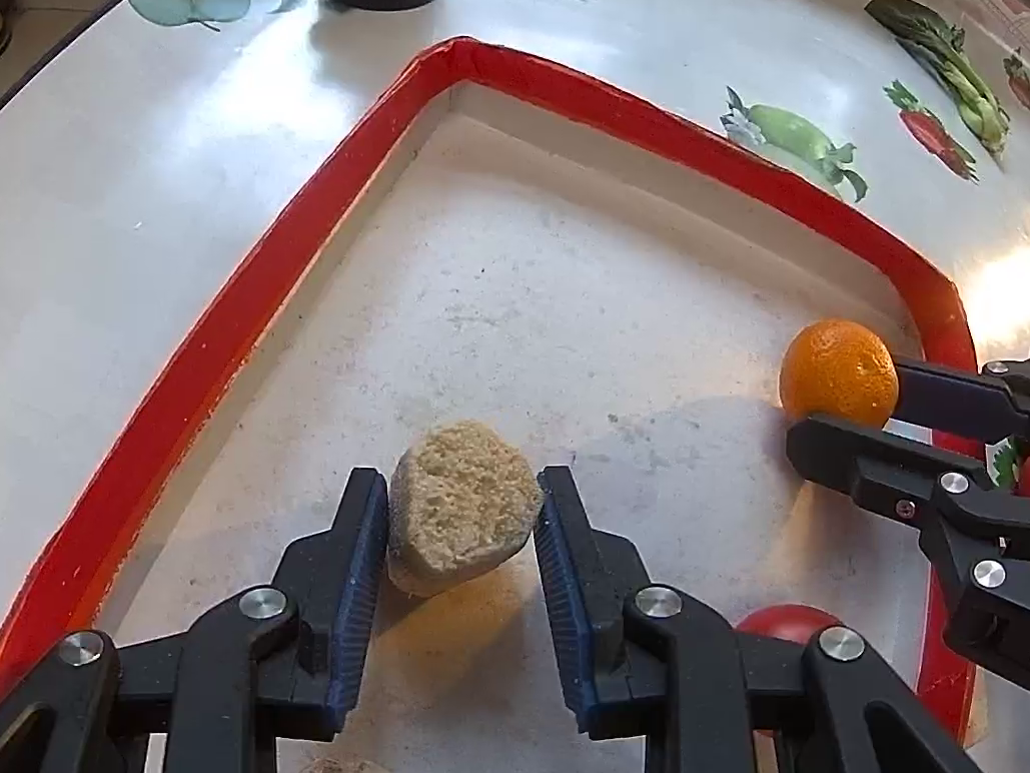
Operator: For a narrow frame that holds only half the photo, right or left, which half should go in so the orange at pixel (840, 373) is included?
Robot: right
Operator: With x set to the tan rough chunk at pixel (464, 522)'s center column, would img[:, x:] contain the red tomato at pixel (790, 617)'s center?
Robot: yes
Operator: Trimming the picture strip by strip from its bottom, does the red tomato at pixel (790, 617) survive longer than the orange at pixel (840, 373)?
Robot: no
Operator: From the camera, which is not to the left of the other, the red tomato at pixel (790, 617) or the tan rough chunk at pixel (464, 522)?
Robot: the red tomato
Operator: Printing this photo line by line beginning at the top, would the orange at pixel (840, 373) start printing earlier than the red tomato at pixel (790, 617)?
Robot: yes
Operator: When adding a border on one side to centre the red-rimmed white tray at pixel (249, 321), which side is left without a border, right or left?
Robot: right
